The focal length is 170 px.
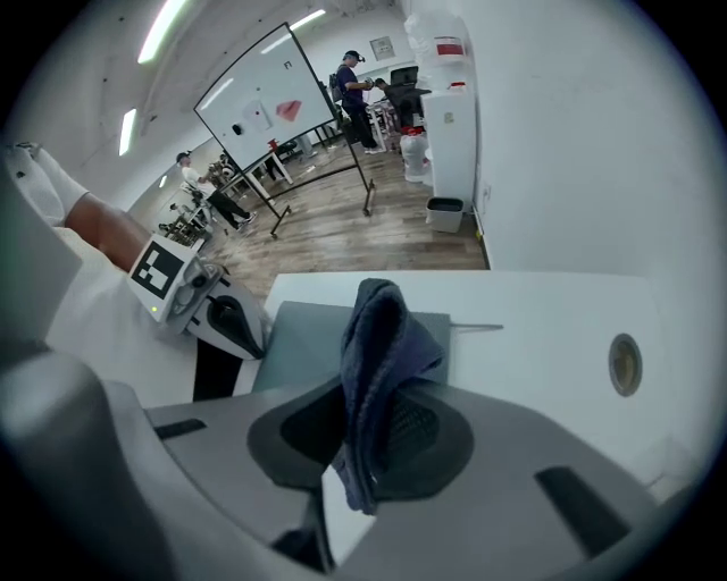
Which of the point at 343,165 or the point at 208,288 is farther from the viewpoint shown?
the point at 343,165

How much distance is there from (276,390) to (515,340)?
0.189 metres

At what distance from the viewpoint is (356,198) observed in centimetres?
169.6

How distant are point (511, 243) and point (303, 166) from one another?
3610 mm

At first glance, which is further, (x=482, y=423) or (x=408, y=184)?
(x=408, y=184)

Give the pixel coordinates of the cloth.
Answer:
[381, 336]

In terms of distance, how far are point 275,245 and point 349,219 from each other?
2.900 ft

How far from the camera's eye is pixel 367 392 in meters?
0.078

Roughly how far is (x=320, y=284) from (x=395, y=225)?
1.225 metres

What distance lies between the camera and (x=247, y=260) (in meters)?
1.824

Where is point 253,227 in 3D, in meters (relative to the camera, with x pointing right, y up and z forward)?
(-1.642, 0.890, 2.227)

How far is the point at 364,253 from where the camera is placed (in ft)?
4.172

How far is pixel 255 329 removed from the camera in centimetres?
18.9

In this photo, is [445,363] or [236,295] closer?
[445,363]

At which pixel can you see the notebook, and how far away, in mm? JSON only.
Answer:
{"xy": [297, 336], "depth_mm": 194}

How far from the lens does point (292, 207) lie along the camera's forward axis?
82.30 inches

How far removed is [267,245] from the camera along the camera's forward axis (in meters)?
1.814

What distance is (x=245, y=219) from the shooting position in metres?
2.451

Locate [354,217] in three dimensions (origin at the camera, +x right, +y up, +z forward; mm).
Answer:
(-84, 652, 1532)
